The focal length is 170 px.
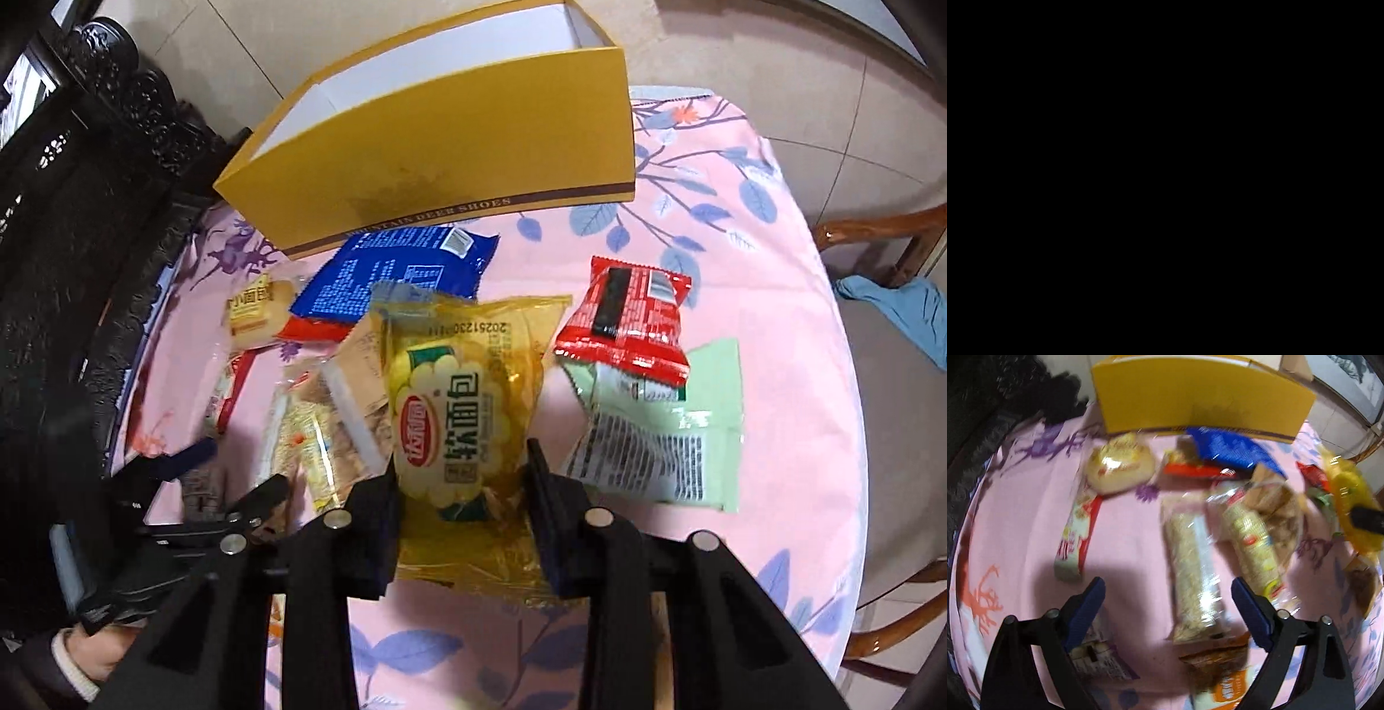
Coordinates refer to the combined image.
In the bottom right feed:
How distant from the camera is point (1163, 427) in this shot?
0.675 feet

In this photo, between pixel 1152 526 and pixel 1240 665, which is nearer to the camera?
pixel 1240 665

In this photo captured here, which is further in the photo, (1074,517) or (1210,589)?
(1074,517)

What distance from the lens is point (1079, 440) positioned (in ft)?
0.740

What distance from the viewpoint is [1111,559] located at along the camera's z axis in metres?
0.146

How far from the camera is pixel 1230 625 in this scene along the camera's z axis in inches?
4.67

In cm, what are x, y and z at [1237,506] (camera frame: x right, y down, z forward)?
(5.3, -1.9, 12.1)

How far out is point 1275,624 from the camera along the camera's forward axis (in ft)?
0.209

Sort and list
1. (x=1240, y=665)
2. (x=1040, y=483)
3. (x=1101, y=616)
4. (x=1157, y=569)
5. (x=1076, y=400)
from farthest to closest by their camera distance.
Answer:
1. (x=1076, y=400)
2. (x=1040, y=483)
3. (x=1157, y=569)
4. (x=1101, y=616)
5. (x=1240, y=665)

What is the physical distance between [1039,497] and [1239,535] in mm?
229

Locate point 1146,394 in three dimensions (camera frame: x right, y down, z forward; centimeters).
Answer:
(-2.3, -16.2, 15.7)

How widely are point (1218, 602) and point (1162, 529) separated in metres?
0.080

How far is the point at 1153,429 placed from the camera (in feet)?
0.678

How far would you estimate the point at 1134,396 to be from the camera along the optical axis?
157 mm

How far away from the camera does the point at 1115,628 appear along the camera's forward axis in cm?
11.9

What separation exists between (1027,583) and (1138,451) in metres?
0.178

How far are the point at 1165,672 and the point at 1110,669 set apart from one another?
43 mm
